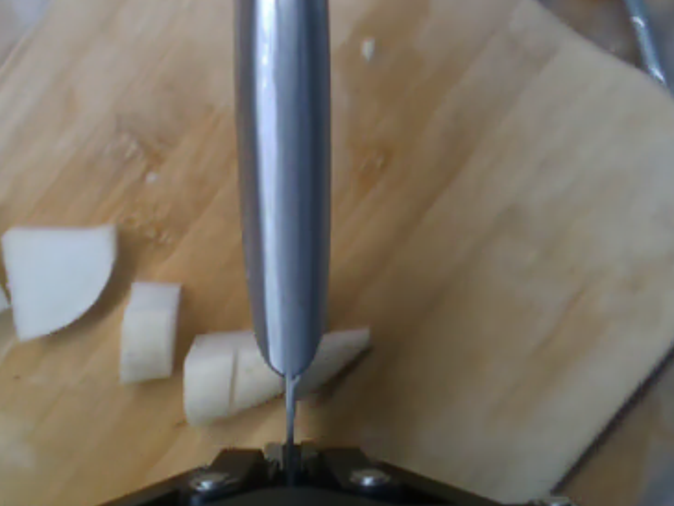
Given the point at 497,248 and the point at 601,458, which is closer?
the point at 497,248

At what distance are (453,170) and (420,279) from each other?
38mm

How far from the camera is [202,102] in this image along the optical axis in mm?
265

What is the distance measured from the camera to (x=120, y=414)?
0.915ft

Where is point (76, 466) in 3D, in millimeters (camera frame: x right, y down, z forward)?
(-88, 72, 281)

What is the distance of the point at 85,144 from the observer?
26.4 centimetres

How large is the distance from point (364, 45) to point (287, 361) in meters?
0.141

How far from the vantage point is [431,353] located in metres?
0.286

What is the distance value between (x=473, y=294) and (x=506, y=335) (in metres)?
0.018

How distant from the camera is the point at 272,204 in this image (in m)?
0.148

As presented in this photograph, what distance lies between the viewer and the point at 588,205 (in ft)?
0.929

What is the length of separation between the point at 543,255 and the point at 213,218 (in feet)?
0.366

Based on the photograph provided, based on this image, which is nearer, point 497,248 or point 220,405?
point 220,405

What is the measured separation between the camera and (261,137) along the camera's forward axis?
0.476 ft

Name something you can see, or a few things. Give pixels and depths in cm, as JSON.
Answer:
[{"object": "knife", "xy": [285, 126], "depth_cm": 14.3}, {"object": "white radish", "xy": [218, 375], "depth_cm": 25.3}, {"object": "wooden cutting board", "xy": [505, 257], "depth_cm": 28.3}]

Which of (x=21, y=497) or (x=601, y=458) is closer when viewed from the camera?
(x=21, y=497)

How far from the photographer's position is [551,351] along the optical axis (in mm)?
290

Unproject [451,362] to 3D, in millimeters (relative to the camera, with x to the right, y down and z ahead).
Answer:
(39, 37, 287)
